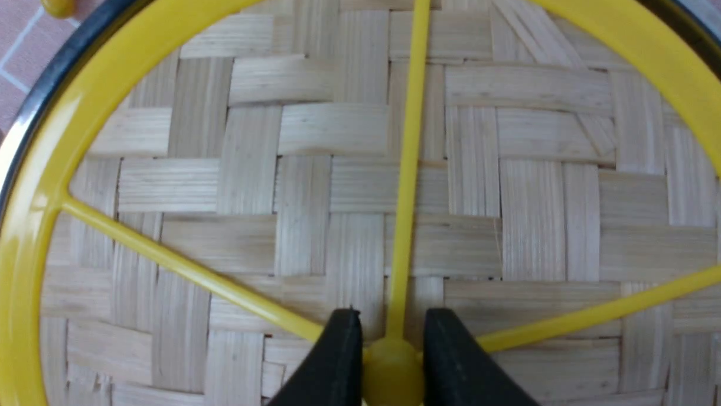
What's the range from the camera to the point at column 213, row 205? 131 mm
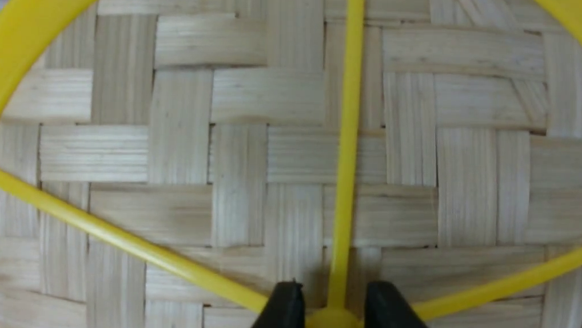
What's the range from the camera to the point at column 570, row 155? 140 mm
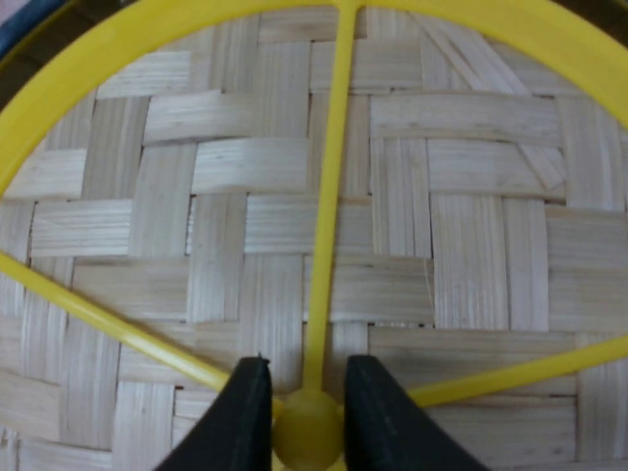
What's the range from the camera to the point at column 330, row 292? 127 mm
